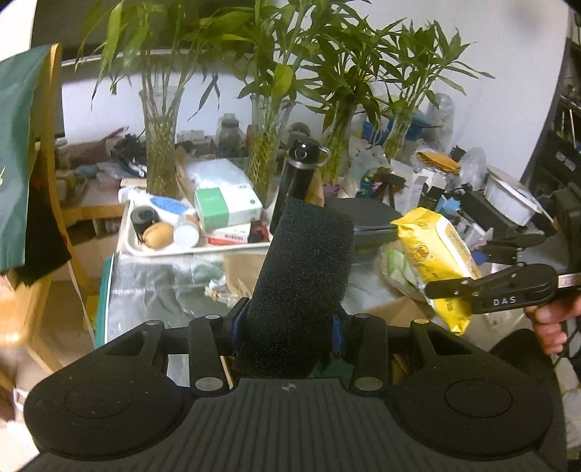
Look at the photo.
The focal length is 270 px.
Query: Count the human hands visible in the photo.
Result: There is one human hand visible.
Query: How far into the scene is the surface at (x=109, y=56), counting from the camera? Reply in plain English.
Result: The range from the camera to the surface at (x=109, y=56) is 12 inches.
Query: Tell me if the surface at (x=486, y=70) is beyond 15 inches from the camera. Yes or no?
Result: Yes.
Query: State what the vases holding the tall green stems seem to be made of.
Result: Clear glass
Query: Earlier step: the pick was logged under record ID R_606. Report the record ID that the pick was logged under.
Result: The pick was logged under record ID R_606.
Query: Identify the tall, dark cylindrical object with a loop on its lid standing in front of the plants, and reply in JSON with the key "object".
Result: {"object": "black flask"}
